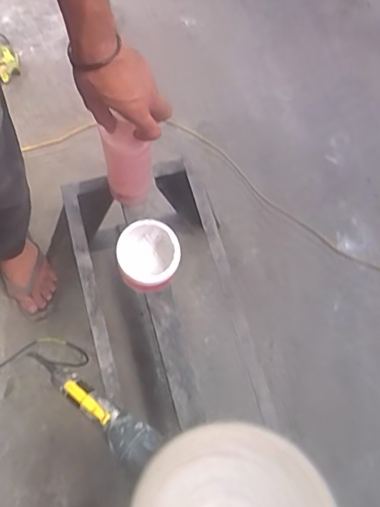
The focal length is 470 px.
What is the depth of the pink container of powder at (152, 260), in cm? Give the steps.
Endpoints: (148, 219), (148, 292)
Physical span ~ 12.2 cm
Span in pixels = 292 - 219 = 73 px
Depth = focal length * physical span / span in pixels = 470 * 12.2 / 73 = 78.5 cm
